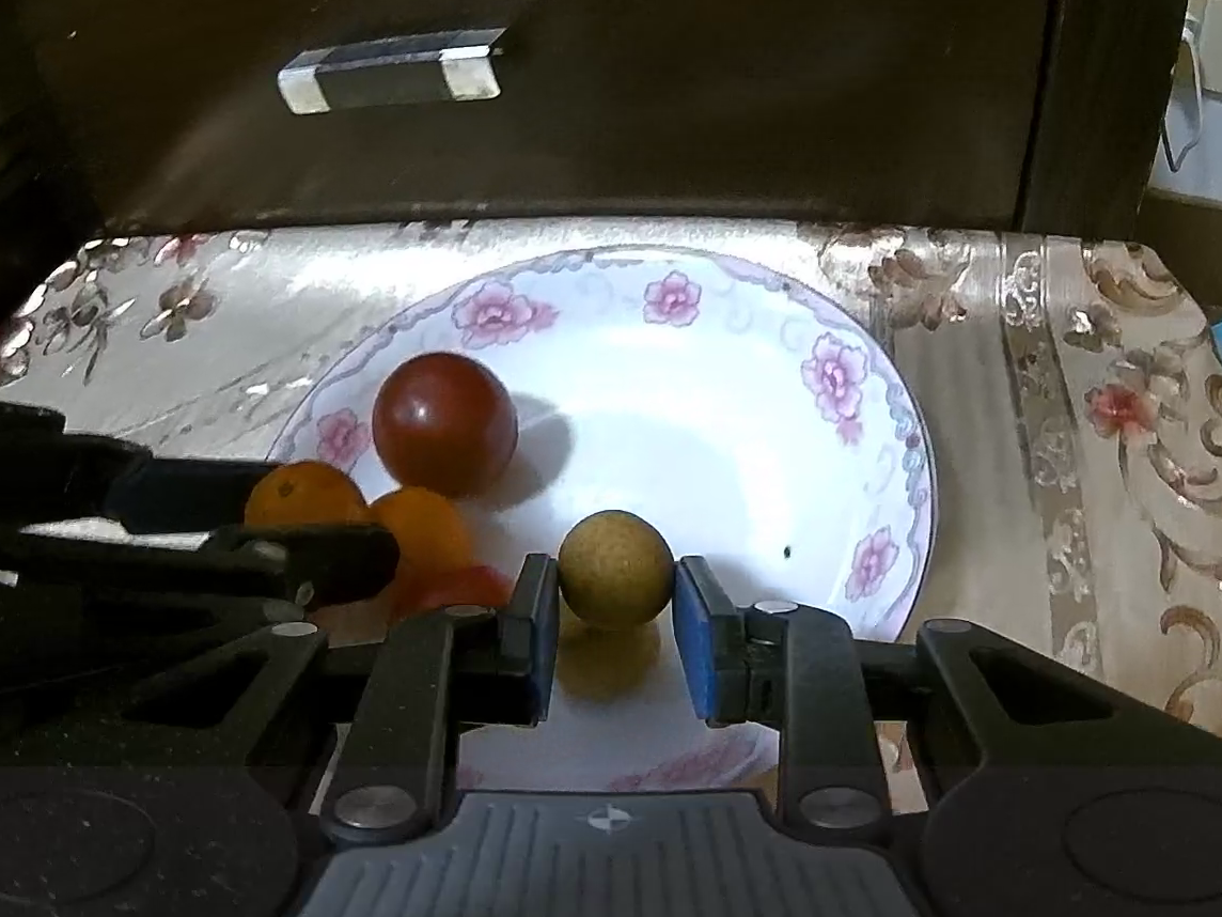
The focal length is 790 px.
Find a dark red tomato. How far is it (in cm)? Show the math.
Pixel: (440, 413)
Edges: (375, 403), (515, 443)
Apparent size = √((515 - 375)² + (443 - 403)²) = 146 px
Real size ≈ 4.0 cm
Distance = focal length · real size / apparent size = 790 · 4.0 / 146 = 21.6 cm
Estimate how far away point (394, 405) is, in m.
0.206
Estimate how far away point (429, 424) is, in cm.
20.0
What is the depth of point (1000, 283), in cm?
24.4
